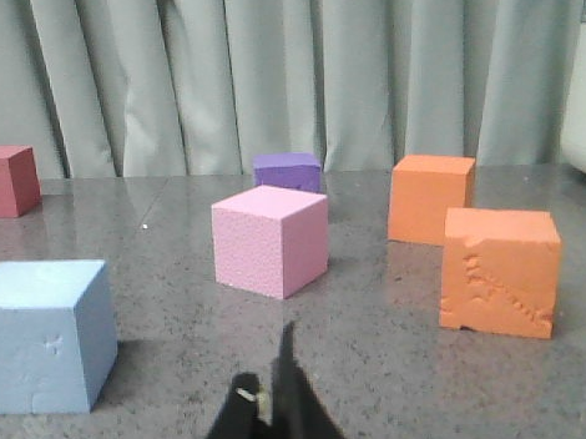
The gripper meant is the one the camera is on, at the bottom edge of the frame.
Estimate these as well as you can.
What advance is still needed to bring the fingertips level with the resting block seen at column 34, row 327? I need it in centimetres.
16.4 centimetres

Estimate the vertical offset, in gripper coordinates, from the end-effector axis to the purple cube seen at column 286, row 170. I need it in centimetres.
down by 5.4 centimetres

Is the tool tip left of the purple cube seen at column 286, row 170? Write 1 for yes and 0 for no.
1

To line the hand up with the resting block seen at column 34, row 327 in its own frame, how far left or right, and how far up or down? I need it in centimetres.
left by 11.2 centimetres, down by 6.7 centimetres

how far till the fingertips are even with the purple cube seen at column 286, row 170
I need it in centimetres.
43.8 centimetres

